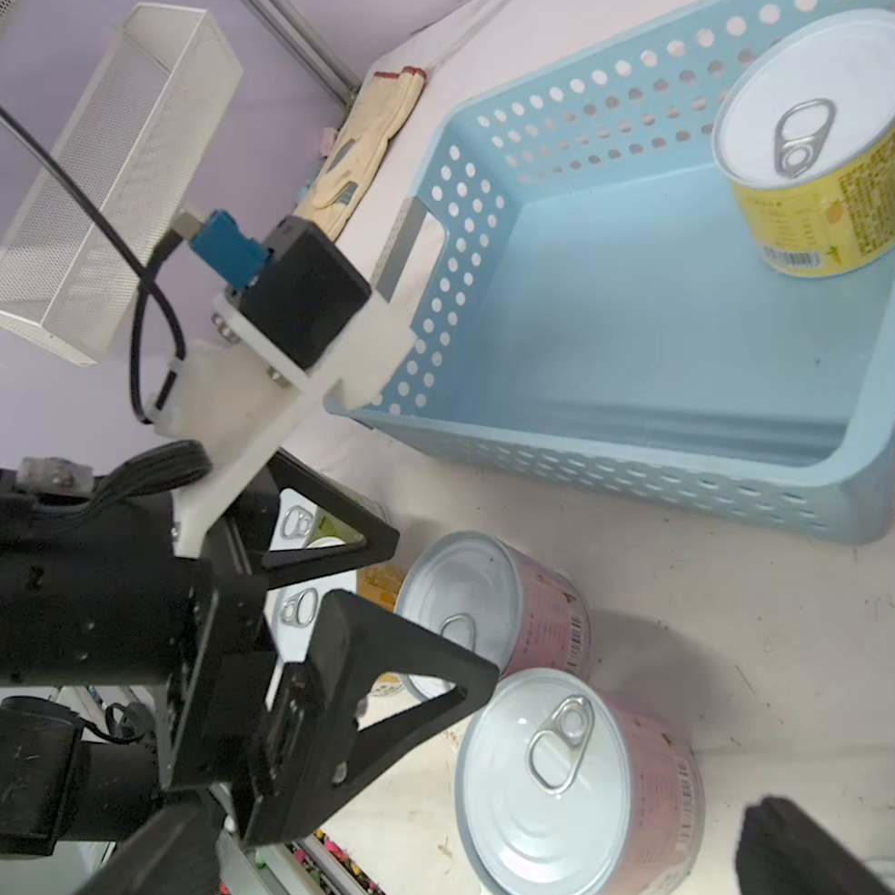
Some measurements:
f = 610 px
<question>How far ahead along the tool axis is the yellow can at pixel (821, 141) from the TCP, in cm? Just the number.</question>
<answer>20.6</answer>
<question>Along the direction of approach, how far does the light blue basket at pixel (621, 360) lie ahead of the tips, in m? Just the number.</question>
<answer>0.273</answer>
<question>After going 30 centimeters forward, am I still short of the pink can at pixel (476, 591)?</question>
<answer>No</answer>
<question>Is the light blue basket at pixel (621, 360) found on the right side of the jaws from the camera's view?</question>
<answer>Yes</answer>
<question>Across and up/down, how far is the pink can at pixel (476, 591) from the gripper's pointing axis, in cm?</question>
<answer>0.1 to the right and 7.4 down</answer>
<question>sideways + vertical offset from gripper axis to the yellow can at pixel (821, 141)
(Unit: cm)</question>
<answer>13.4 to the right and 9.3 up</answer>
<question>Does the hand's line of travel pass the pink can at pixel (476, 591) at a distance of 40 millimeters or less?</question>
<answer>No</answer>
